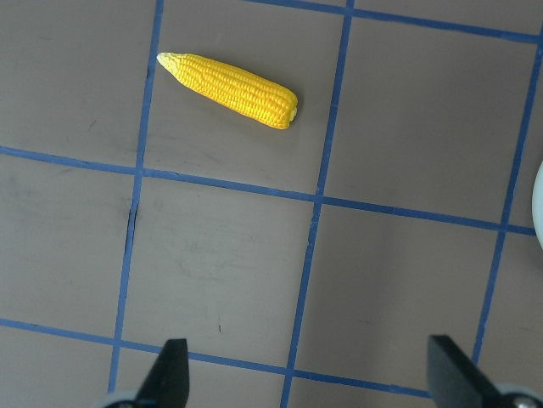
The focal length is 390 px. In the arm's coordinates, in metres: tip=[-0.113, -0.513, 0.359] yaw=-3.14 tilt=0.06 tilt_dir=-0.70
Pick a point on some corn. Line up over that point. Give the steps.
Corn: pixel (251, 95)
Going straight down, the gripper lands at: (296, 231)
Offset right in the picture ~ -0.052 m
Offset up in the picture ~ 0.165 m
Picture right, in the arm's axes = (cos(yaw), sin(yaw)) = (cos(-3.14), sin(-3.14)) = (-1.000, -0.002)
Picture up, in the arm's axes = (-sin(yaw), cos(yaw)) = (0.002, -1.000)
Move = offset right * picture right + offset up * picture up = -0.052 * (-1.000, -0.002) + 0.165 * (0.002, -1.000) = (0.052, -0.165) m
New position = tip + move = (-0.113, -0.513) + (0.052, -0.165) = (-0.061, -0.678) m
Length of the move = sqrt(0.052**2 + (-0.165)**2) = 0.173 m
Lined up before the move (within 0.02 m)? 0.173 >= 0.02, so no
